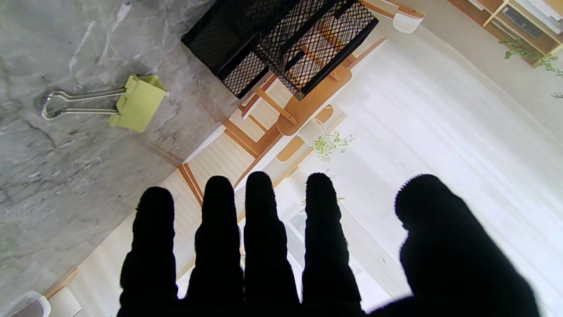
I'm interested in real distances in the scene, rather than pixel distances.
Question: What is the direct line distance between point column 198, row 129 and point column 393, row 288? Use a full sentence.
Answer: The segment joining point column 198, row 129 and point column 393, row 288 has a length of 0.437 m.

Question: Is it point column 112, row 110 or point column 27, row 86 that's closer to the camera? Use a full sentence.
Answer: Looking at point column 112, row 110 and point column 27, row 86, what sits nearer the lens is point column 27, row 86.

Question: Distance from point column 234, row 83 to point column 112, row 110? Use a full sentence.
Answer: Point column 234, row 83 lies at a distance from point column 112, row 110 of about 0.137 m.

